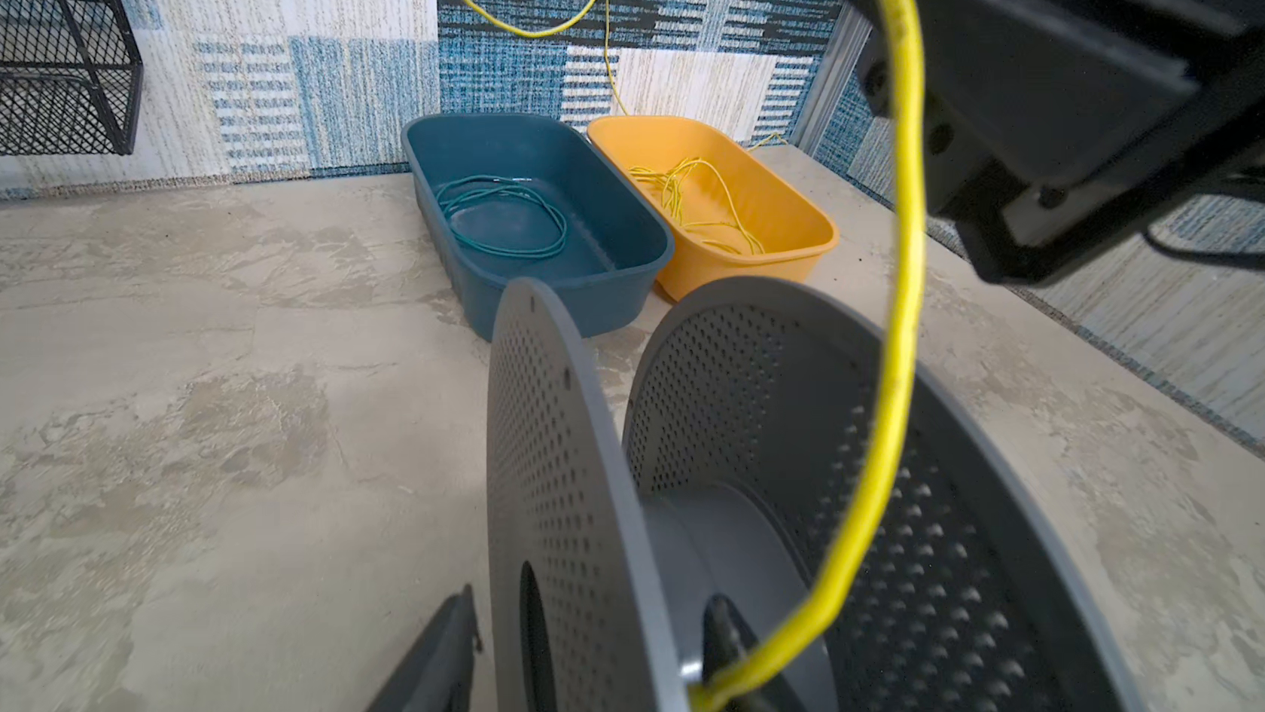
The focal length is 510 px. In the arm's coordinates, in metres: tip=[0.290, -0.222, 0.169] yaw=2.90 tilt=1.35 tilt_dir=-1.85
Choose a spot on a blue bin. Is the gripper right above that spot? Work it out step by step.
Blue bin: pixel (614, 255)
Where the gripper would land: (584, 628)
Error right in the picture ≈ 0.051 m
Error up in the picture ≈ 0.346 m
Picture right, in the arm's axes = (cos(yaw), sin(yaw)) = (cos(2.90), sin(2.90)) = (-0.971, 0.239)
Picture up, in the arm's axes = (-sin(yaw), cos(yaw)) = (-0.239, -0.971)
Move = error right · picture right + error up · picture up = 0.051 · (-0.971, 0.239) + 0.346 · (-0.239, -0.971) = (-0.132, -0.324) m
Goal = tip + move = (0.290, -0.222) + (-0.132, -0.324) = (0.158, -0.546) m
Distance to move = √((-0.132)² + (-0.324)²) = 0.350 m
Lined up (within 0.02 m)? 0.350 ≥ 0.02, so no
